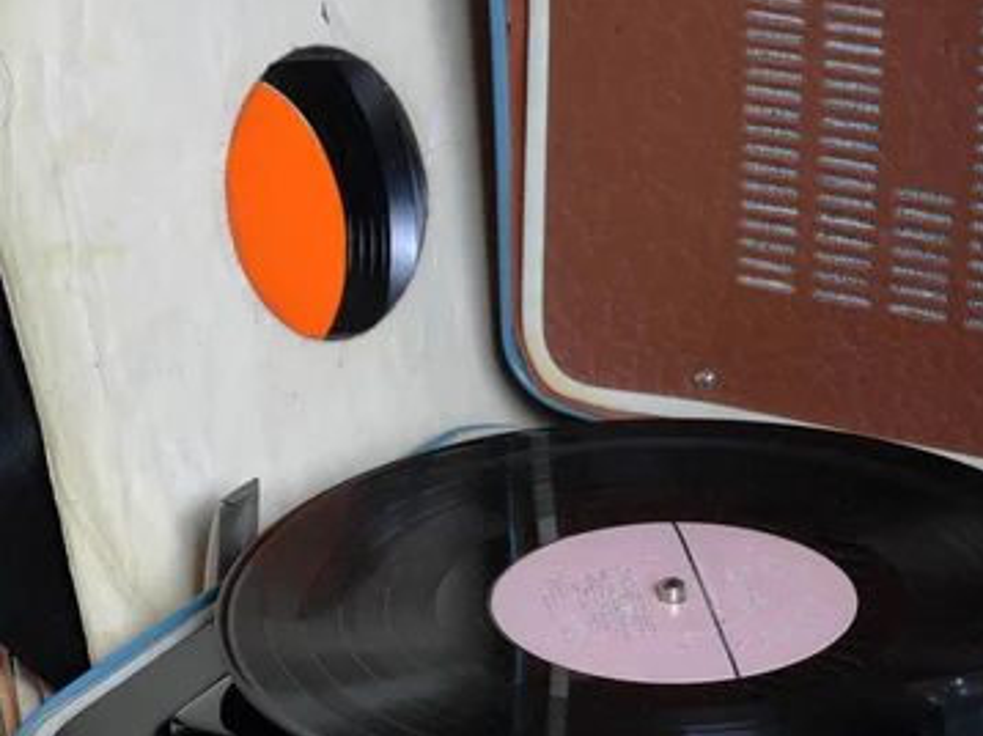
Say the depth of the pink record label @ x=674, y=602. In centimeters, please.
108.0 cm.
Guess how far the spot at pixel x=465, y=619 is from the lens. In centimeters, please.
107.3 cm.
What depth would a depth sensor at the camera report for the spot at pixel x=643, y=638 in centimeters?
106.6 cm.
How much distance separates the camera from the spot at pixel x=613, y=583 in centimeters?
109.5 cm.
What's the range from the camera to the spot at pixel x=105, y=135 in centimeters?
110.4 cm.
How far is it from the spot at pixel x=643, y=638 over to the pink record label @ x=674, y=602 in centimeters?
1.9 cm.
For the log: distance between the spot at pixel x=613, y=583 and the spot at pixel x=465, y=619 in centimeters?
4.7 cm.
